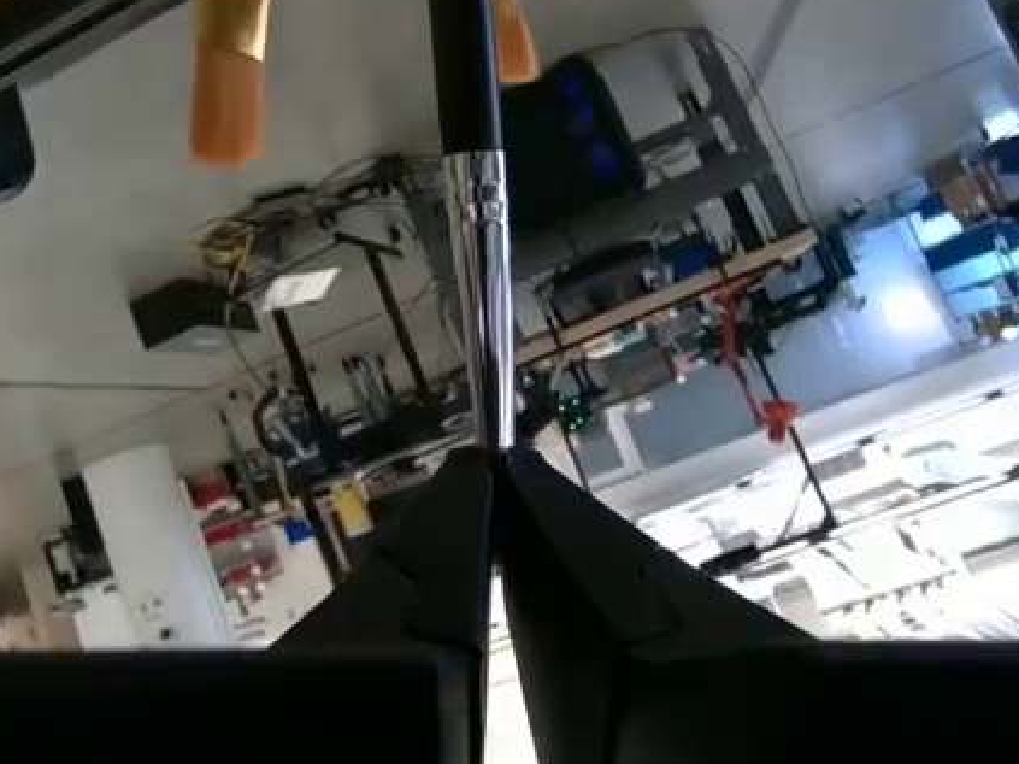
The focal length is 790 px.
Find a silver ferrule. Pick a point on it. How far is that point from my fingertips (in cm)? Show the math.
Where the fingertips would meet: at (510, 489), depth ≈ 10.9 cm
Silver ferrule: at (473, 169), depth ≈ 9.7 cm
Ahead = object depth − fingertip depth = 9.7 − 10.9 = -1.2 cm
Right of the fingertips ≈ -0.6 cm
Down from the fingertips ≈ -4.1 cm
Distance = √(ahead² + right² + down²) = √((-1.2)² + (-0.6)² + (-4.1)²) = 4.3 cm
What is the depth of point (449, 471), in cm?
9.7
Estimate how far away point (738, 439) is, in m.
4.657
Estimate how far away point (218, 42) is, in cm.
11.5
